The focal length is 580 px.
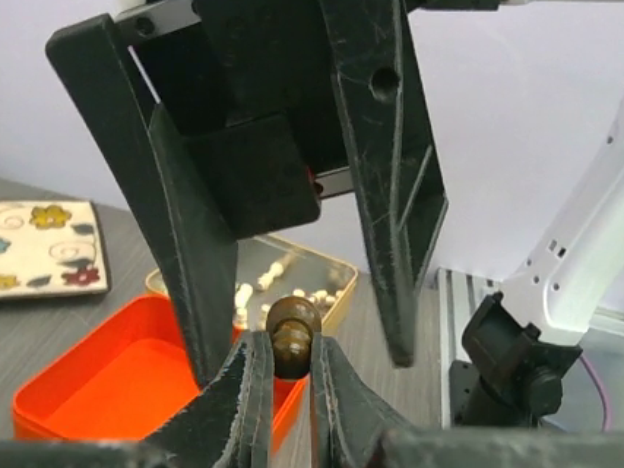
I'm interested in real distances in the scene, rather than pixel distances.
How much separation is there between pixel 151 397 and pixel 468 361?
0.354 m

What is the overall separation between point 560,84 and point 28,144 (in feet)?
2.392

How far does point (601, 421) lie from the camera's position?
59.9cm

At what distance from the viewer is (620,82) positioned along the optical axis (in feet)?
2.248

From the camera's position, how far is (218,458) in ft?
0.221

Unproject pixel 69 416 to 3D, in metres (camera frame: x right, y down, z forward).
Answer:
(-0.208, 0.156, 0.477)

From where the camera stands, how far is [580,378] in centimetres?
66.0

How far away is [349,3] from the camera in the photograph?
0.158 m

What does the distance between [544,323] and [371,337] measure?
0.817 ft

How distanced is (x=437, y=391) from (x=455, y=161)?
1.015 ft

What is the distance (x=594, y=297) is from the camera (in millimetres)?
444

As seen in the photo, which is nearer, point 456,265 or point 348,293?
point 348,293

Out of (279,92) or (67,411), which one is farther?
(67,411)

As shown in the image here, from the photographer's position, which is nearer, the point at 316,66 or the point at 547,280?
the point at 316,66

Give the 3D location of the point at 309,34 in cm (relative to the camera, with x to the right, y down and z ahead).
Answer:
(-0.1, -6.1, 18.0)

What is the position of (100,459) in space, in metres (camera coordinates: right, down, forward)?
(-0.012, 0.013, 0.033)

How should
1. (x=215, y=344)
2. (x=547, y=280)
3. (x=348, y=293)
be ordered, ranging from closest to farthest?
(x=215, y=344), (x=547, y=280), (x=348, y=293)

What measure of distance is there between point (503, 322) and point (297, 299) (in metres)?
0.367

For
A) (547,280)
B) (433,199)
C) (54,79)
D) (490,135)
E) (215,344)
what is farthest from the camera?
(54,79)

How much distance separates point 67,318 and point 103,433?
0.166 metres

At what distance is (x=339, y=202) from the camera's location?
0.794 metres

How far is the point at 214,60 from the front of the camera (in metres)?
0.189

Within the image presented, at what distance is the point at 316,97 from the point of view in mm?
195
